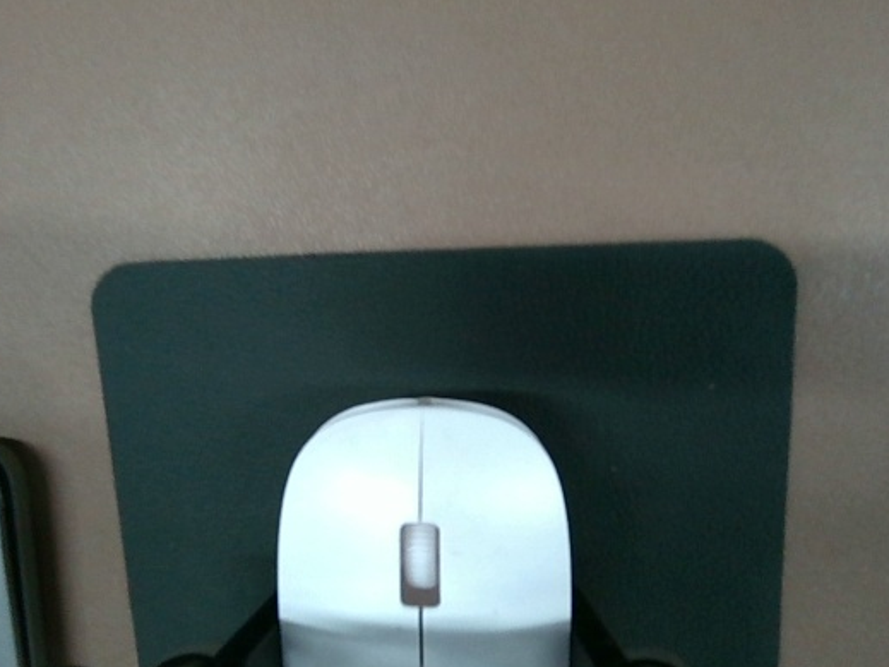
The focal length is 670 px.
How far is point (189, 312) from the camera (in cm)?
15.7
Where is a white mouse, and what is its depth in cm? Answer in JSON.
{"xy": [423, 542], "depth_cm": 12.7}
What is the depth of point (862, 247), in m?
0.15
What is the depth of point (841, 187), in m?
0.14
